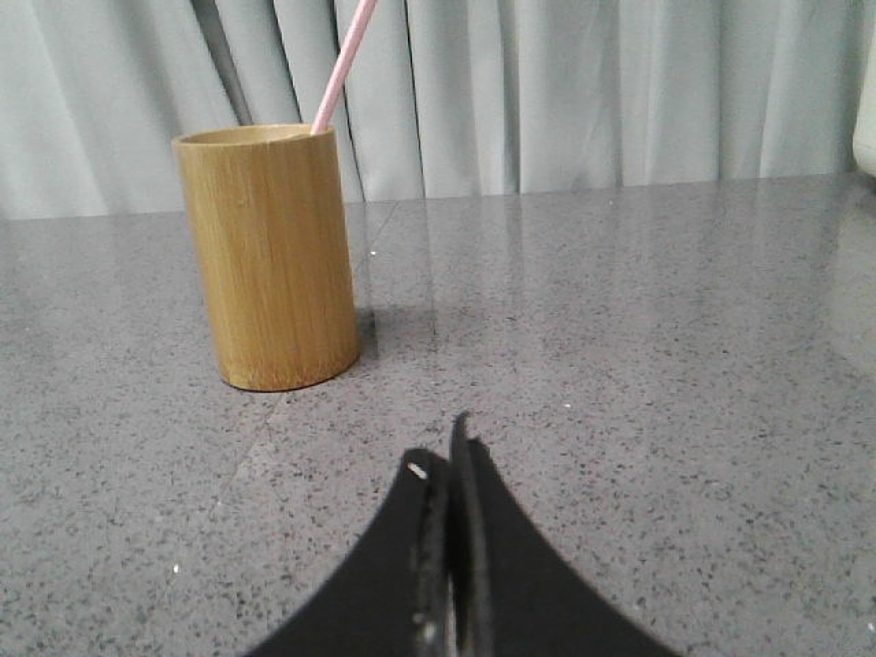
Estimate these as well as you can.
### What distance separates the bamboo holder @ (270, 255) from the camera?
13.1 in

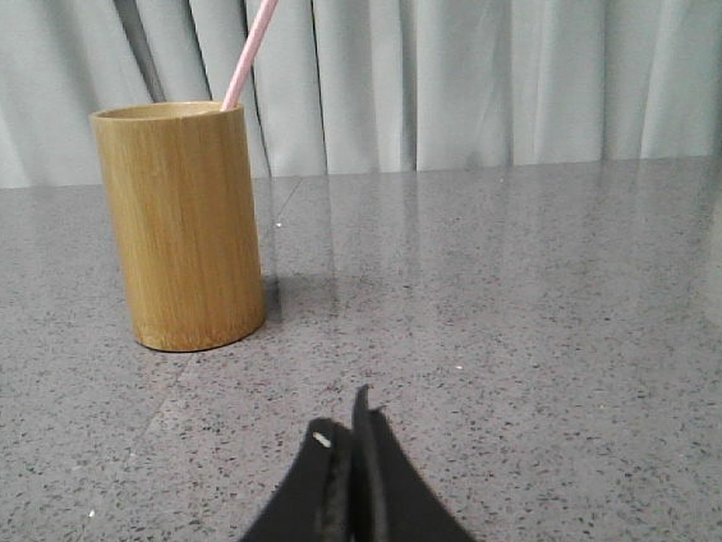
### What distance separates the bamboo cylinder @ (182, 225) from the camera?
13.0 in

